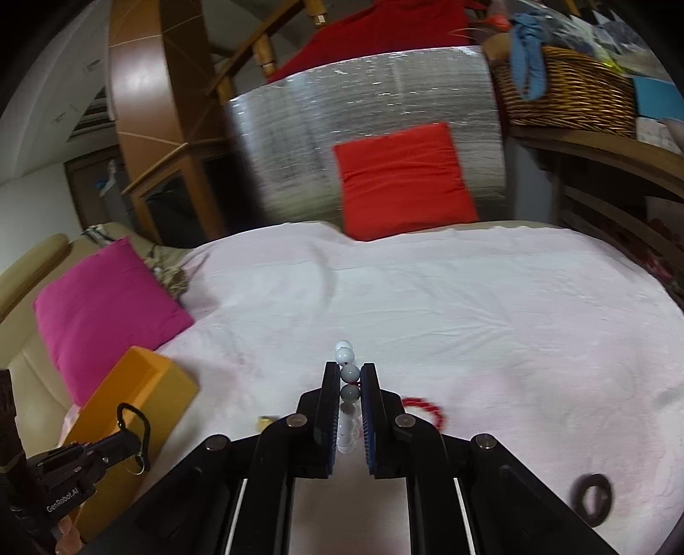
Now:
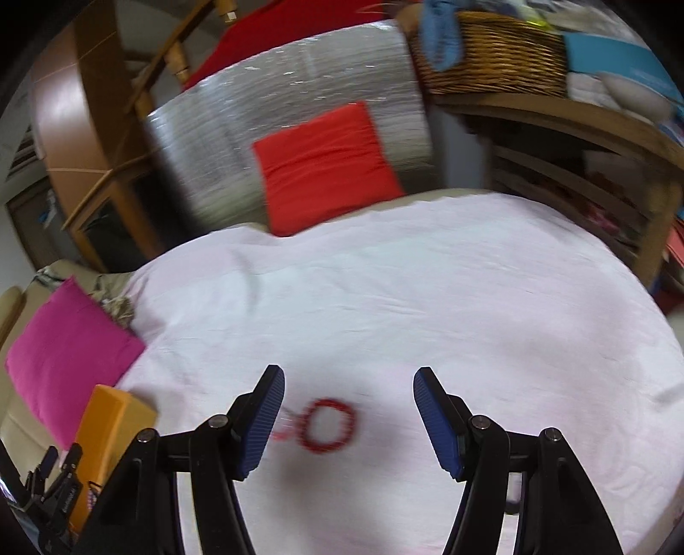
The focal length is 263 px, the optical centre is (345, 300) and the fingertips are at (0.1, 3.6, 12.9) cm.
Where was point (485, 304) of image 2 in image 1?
[565, 325]
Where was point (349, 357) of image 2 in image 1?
[436, 359]
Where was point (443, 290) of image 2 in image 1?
[526, 308]
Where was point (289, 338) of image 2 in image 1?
[368, 333]
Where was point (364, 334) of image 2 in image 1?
[452, 338]
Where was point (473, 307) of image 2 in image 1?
[554, 326]
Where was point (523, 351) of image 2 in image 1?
[599, 372]
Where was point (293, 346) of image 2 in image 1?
[372, 341]
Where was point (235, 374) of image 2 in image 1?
[302, 361]
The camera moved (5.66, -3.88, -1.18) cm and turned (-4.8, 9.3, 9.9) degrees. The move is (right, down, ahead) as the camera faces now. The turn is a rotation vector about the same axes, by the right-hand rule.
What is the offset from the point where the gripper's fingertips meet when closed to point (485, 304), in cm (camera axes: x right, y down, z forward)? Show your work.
Same point in image 1: (565, 325)
Lens distortion: too large to triangulate
Estimated depth ≈ 29.2 cm
Right of the camera ≈ 17.3 cm
Down from the camera ≈ 0.5 cm
Offset = (right, down, depth) - fingertips = (17.3, 0.5, 29.2) - (0.1, 3.6, 12.9) = (17.2, -3.1, 16.3) cm
If I closed now, would that point be between the fingertips? no
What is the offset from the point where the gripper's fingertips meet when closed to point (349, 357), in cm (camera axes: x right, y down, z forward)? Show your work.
Same point in image 1: (436, 359)
Lens distortion: too large to triangulate
Estimated depth ≈ 29.2 cm
Right of the camera ≈ 0.4 cm
Down from the camera ≈ 6.5 cm
Offset = (right, down, depth) - fingertips = (0.4, 6.5, 29.2) - (0.1, 3.6, 12.9) = (0.3, 2.9, 16.3) cm
If I closed now, would that point be between the fingertips? no
